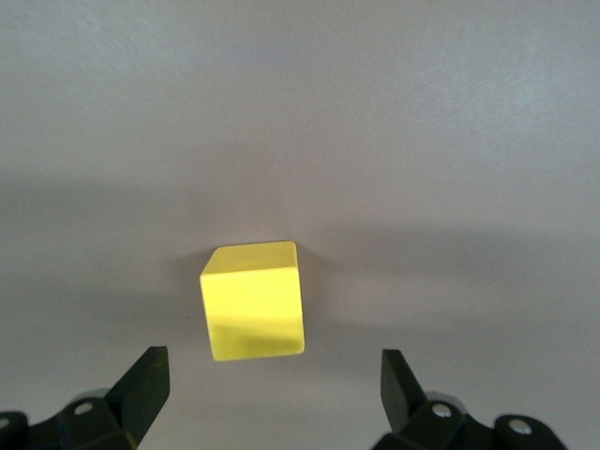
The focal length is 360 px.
The real-world width of the yellow block at column 254, row 299 is close to 2.0 in.
